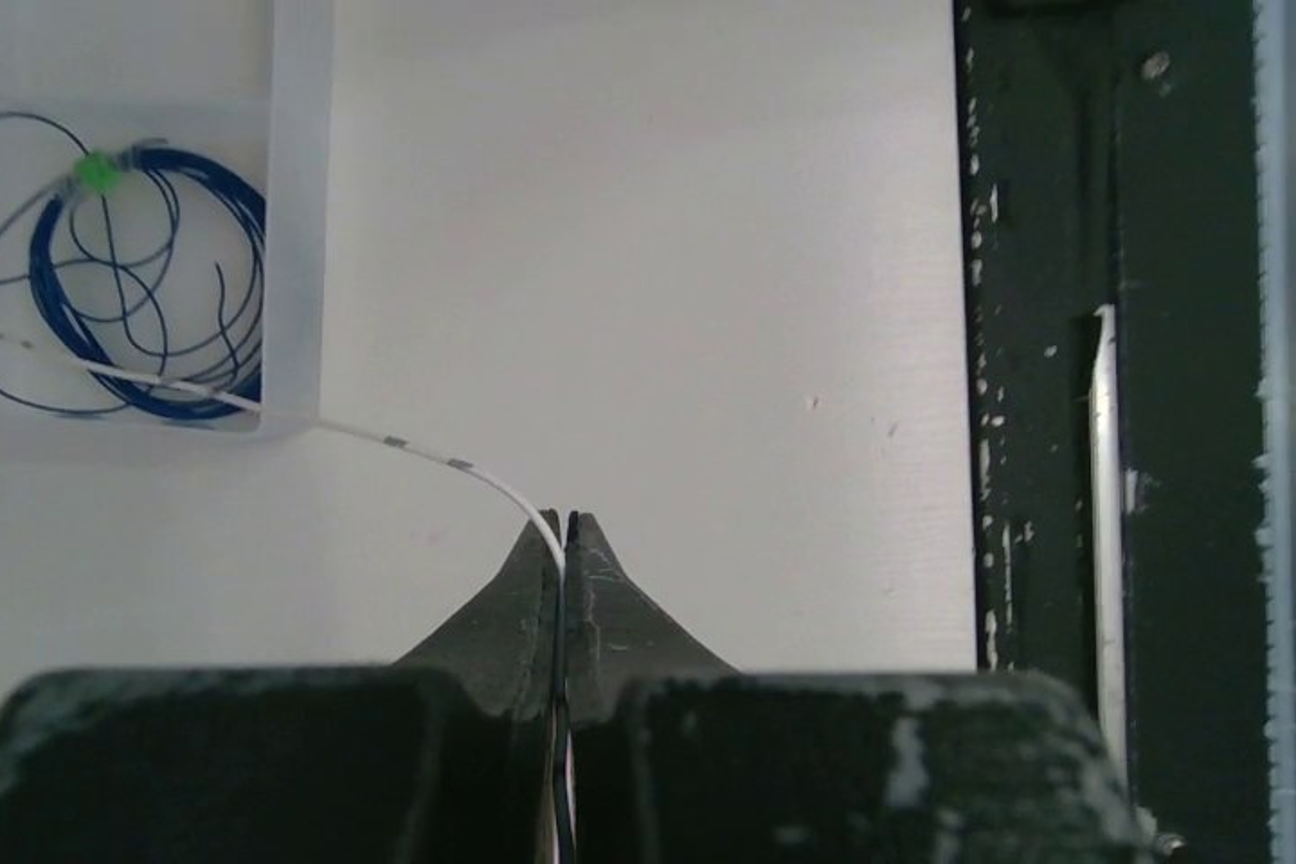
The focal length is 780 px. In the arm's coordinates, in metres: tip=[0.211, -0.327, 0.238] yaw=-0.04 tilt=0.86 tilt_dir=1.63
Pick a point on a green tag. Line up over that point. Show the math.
Green tag: at (99, 175)
Going straight down, the gripper lands at: (624, 460)
Offset right in the image ≈ -0.257 m
Offset up in the image ≈ 0.144 m
Image right, in the arm's axes = (cos(yaw), sin(yaw)) = (cos(-0.04), sin(-0.04)) = (0.999, -0.040)
Image up, in the arm's axes = (-sin(yaw), cos(yaw)) = (0.040, 0.999)
Move = offset right × image right + offset up × image up = -0.257 × (0.999, -0.040) + 0.144 × (0.040, 0.999) = (-0.251, 0.154) m
Goal = tip + move = (0.211, -0.327) + (-0.251, 0.154) = (-0.040, -0.173) m
Length of the move = √((-0.251)² + 0.154²) = 0.294 m
Lined up before moving (within 0.02 m)? 0.294 ≥ 0.02, so no
